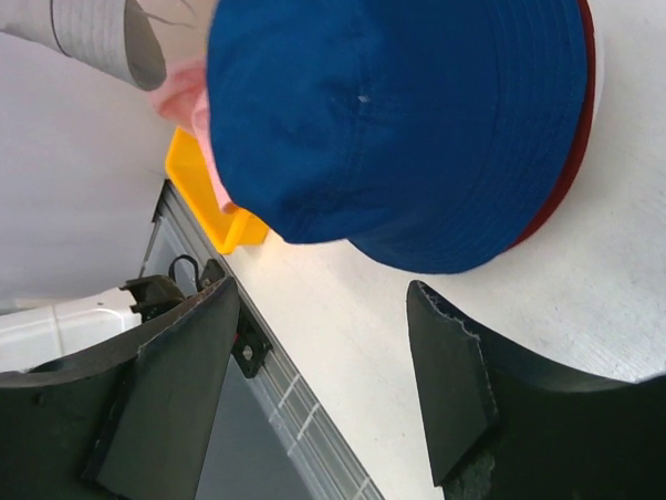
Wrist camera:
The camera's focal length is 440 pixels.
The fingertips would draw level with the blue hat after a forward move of 3.5in.
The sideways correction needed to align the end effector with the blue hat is 1.4in right.
